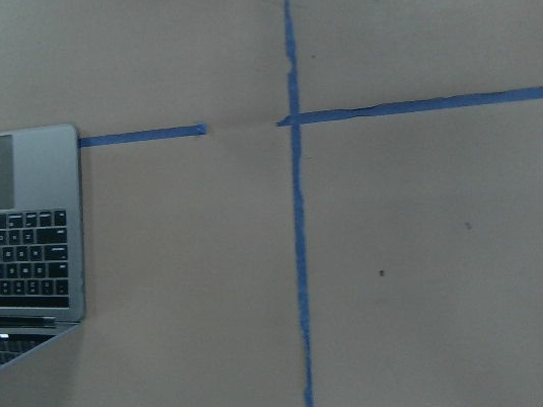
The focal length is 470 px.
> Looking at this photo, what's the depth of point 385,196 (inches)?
16.6 inches
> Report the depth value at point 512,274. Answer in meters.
0.392 meters
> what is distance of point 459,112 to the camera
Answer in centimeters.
40.9 centimeters
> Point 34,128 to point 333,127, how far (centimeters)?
33.6 centimeters
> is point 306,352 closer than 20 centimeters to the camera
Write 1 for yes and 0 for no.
0
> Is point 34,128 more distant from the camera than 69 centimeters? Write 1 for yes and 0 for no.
0
